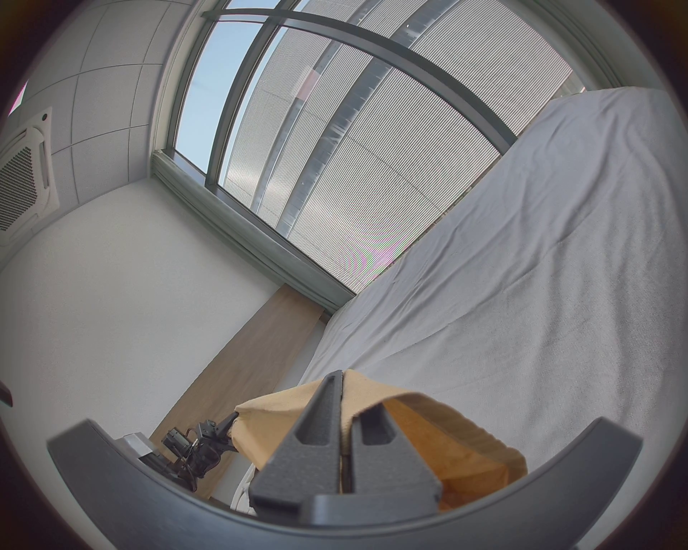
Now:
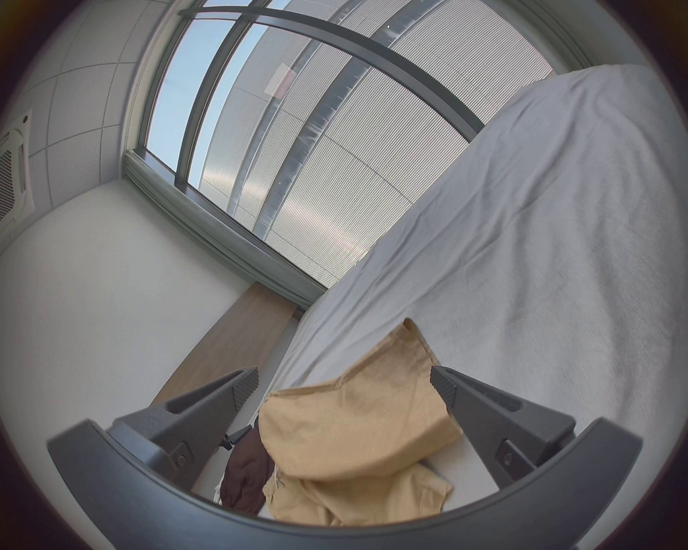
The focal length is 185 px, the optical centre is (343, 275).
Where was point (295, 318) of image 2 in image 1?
[322, 321]
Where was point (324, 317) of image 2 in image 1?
[356, 323]
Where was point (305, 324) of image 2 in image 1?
[333, 328]
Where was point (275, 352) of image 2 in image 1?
[302, 353]
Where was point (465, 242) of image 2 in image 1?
[505, 266]
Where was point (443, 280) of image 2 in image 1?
[485, 301]
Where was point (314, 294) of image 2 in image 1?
[341, 298]
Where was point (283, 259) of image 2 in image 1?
[313, 262]
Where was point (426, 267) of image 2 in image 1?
[467, 286]
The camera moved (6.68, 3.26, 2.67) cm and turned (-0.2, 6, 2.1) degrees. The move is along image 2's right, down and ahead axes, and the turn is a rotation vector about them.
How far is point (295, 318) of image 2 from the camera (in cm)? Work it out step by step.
In image 1: (322, 321)
Lens distortion: small
Without the rotation = (322, 321) rotated by (0.2, -6, -2.1) degrees = (304, 322)
Parallax in x = 304 - 295 = 9 px, too small to triangulate
Depth by eye: about 139.6 cm
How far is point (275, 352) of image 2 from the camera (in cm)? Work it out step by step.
In image 1: (302, 353)
Lens distortion: small
Without the rotation = (302, 353) rotated by (0.2, -6, -2.1) degrees = (284, 356)
Parallax in x = 284 - 275 = 9 px, too small to triangulate
Depth by eye: about 112.3 cm
